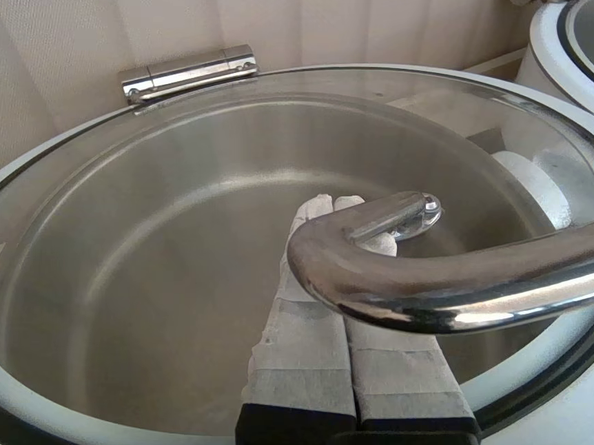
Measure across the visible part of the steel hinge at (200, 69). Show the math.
Actual size: about 11.3 cm
Edge pixels: (123, 89), (254, 56)
Size in pixels = sqrt((254 - 123)^2 + (89 - 56)^2) = 135 px
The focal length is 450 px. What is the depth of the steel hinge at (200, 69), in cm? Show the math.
Depth = focal length * actual size / size in pixels = 450 * 11.3 / 135 = 37.7 cm
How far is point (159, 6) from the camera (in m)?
0.347
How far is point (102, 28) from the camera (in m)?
0.340
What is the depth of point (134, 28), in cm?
35.0
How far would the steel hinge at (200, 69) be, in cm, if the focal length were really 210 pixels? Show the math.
Depth = focal length * actual size / size in pixels = 210 * 11.3 / 135 = 17.6 cm
